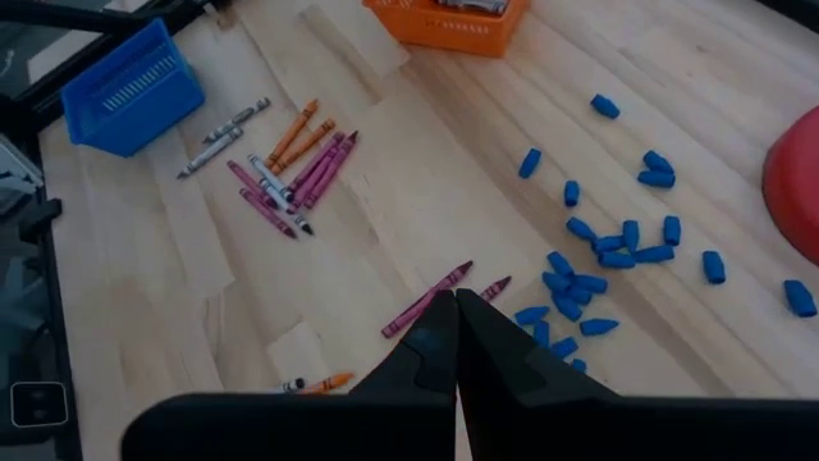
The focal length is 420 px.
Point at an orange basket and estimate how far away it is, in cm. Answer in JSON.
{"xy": [422, 23], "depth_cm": 40.7}
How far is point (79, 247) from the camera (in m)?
0.477
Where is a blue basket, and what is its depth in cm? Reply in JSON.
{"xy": [109, 95], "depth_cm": 53.5}
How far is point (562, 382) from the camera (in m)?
0.060
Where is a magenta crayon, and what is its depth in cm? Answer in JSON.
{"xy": [346, 147], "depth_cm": 41.6}
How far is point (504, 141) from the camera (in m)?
0.374
